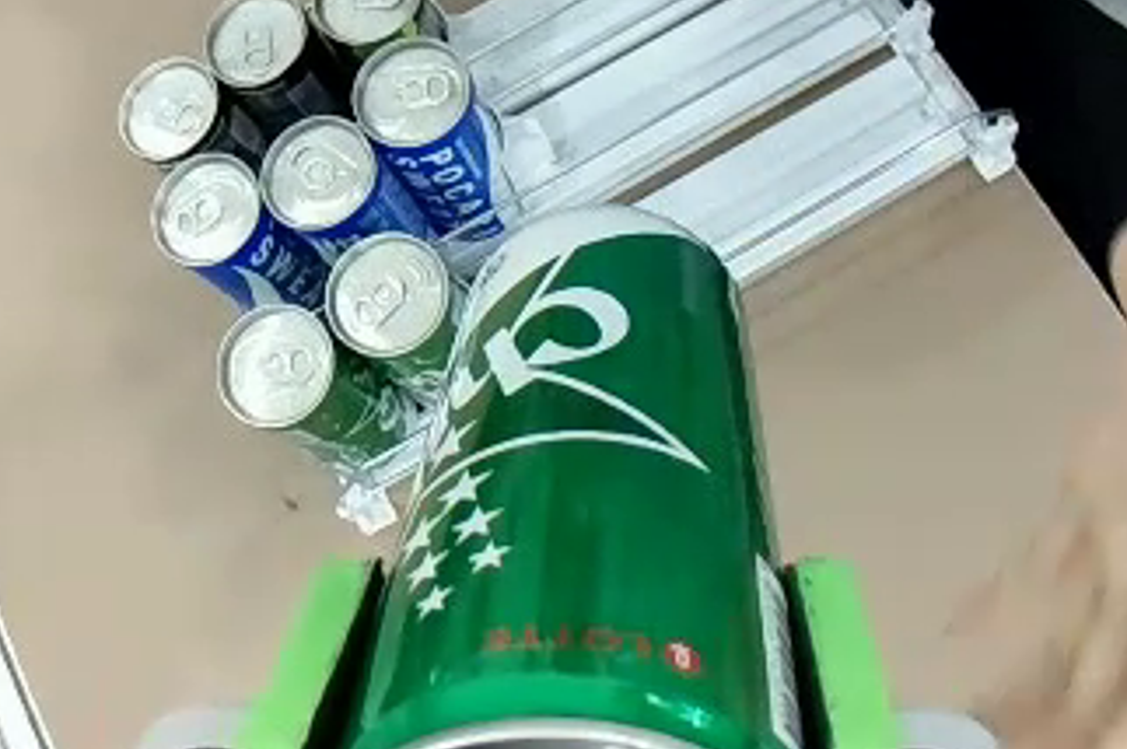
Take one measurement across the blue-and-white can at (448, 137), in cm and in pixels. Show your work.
True size ≈ 4.7 cm
Endpoints: (396, 171), (488, 113)
Size in pixels = √((488 − 396)² + (171 − 113)²) = 109 px
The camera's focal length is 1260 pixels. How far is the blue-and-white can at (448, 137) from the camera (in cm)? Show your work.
Distance from the camera = focal length × true size ÷ size in pixels = 1260 × 4.7 ÷ 109 = 54.3 cm
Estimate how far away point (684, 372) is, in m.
0.156
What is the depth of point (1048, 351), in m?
0.590
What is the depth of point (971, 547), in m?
0.569
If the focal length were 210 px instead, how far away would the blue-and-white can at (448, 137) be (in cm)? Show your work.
Distance from the camera = focal length × true size ÷ size in pixels = 210 × 4.7 ÷ 109 = 9.1 cm
